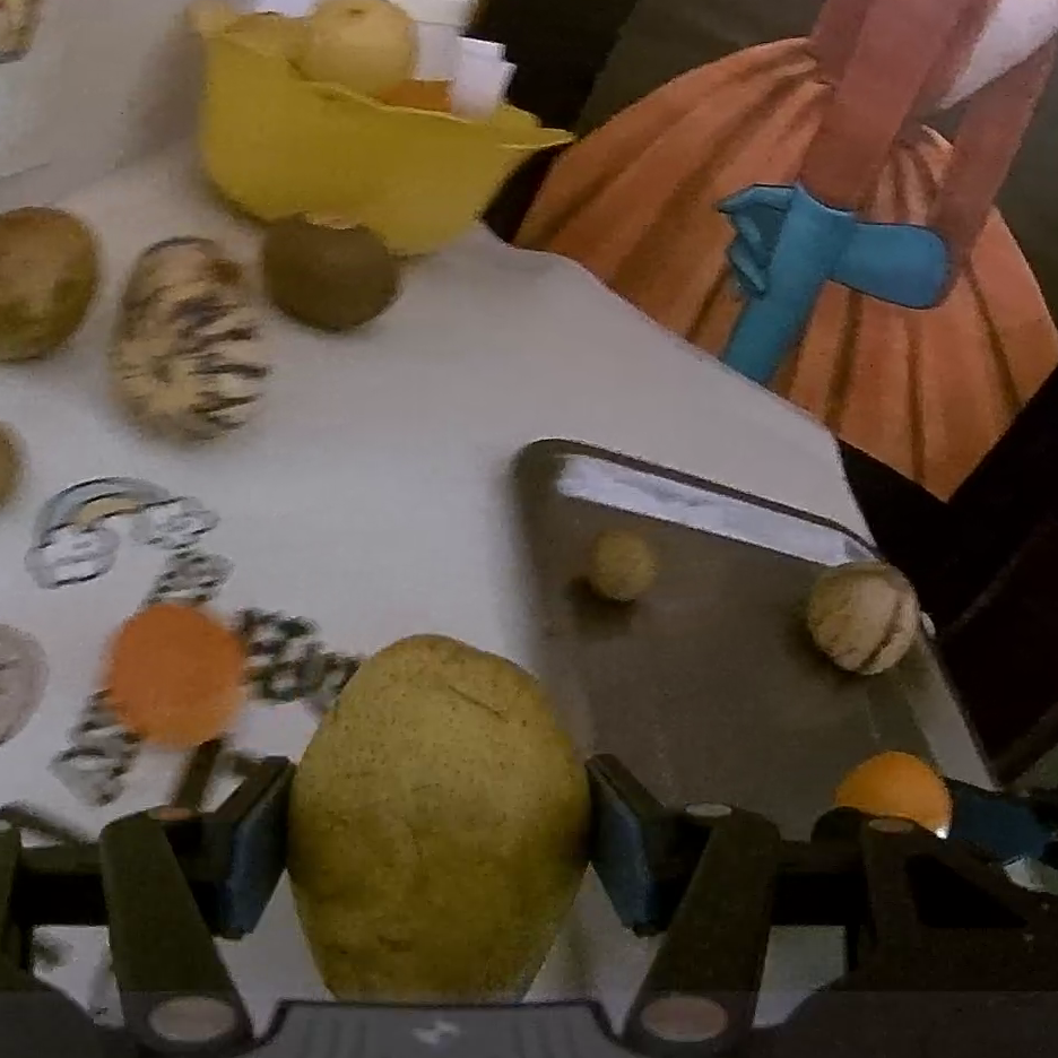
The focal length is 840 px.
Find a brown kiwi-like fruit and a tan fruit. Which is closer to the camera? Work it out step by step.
Brown kiwi-like fruit: pixel (332, 276), depth ≈ 33.3 cm
Tan fruit: pixel (440, 790), depth ≈ 11.6 cm
Comparison: 11.6 < 33.3
Closer: tan fruit
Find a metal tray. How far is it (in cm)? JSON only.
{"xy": [703, 684], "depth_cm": 28.2}
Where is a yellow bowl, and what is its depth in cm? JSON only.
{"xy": [289, 142], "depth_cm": 35.4}
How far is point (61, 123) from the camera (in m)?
0.317
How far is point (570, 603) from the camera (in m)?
0.285
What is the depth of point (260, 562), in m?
0.241
